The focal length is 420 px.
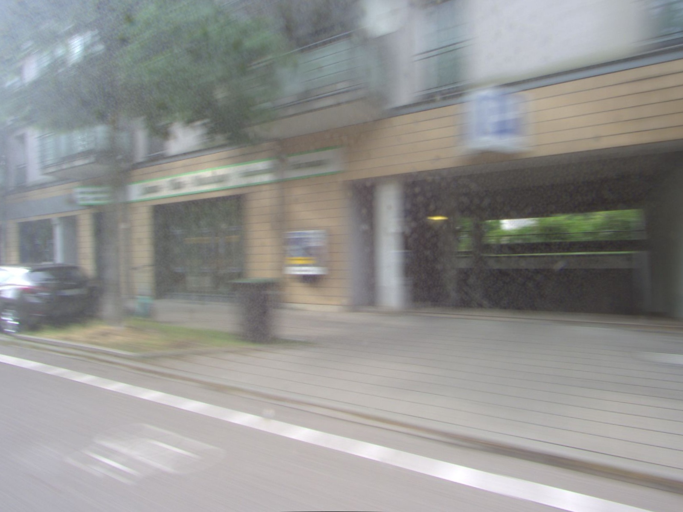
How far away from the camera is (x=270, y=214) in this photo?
10945mm

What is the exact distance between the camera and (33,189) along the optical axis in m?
17.4

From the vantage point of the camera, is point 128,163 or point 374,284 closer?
point 374,284

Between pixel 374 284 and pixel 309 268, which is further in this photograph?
pixel 374 284

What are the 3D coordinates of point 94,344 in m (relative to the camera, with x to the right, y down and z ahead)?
(-4.10, 1.42, 6.84)

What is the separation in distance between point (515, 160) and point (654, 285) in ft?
30.0

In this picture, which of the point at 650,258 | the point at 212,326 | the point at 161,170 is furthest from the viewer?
the point at 650,258

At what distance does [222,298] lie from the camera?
40.7 ft

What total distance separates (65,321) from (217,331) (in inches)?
191

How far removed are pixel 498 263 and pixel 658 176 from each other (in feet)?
29.9

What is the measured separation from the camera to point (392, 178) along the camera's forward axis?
31.1 feet

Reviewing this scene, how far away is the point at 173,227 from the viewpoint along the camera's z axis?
13.4 m

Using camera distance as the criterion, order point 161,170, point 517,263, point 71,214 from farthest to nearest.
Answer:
1. point 517,263
2. point 71,214
3. point 161,170

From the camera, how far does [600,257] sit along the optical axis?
18.5 m

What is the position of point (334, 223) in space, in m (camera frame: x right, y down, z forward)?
(-0.16, -0.74, 9.98)

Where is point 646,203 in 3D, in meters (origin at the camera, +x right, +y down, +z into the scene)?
(10.81, -1.79, 15.19)

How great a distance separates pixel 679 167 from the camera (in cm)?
913

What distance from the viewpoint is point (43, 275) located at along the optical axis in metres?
9.88

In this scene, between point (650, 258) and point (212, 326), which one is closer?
point (212, 326)

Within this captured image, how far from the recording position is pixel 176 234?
44.0 ft

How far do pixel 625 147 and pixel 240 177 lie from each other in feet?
28.2

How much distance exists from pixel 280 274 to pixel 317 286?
1098 millimetres

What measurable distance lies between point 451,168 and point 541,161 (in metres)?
1.62
